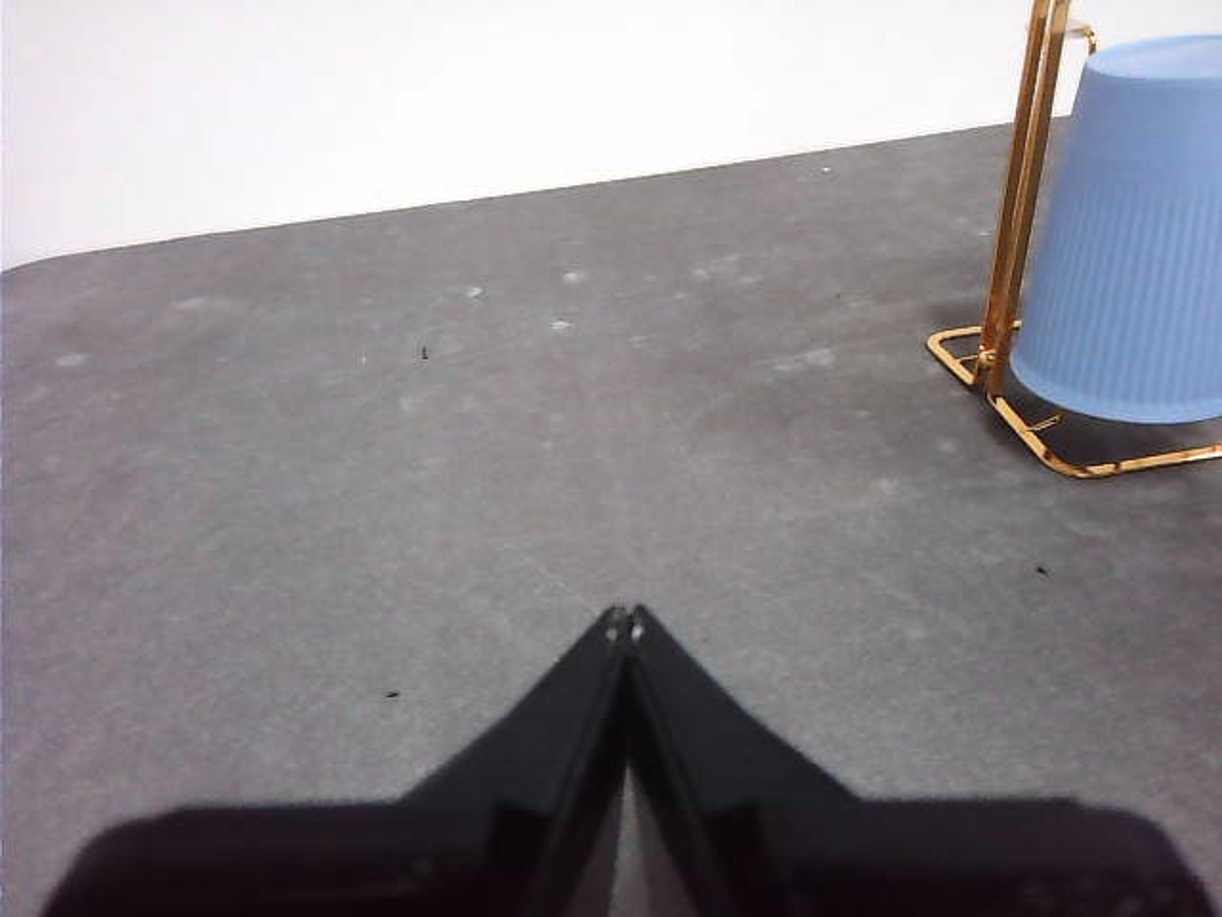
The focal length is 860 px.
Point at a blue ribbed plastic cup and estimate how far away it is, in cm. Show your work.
Pixel: (1117, 342)
Opposite edges: (1116, 46), (1116, 419)
Size in the image = 419 - 46 = 373 px
Actual size ≈ 11.9 cm
Distance from the camera = focal length * actual size / size in the image = 860 * 11.9 / 373 = 27.4 cm
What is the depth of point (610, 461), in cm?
36.9
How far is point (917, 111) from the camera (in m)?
0.736
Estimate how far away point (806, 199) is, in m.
0.619
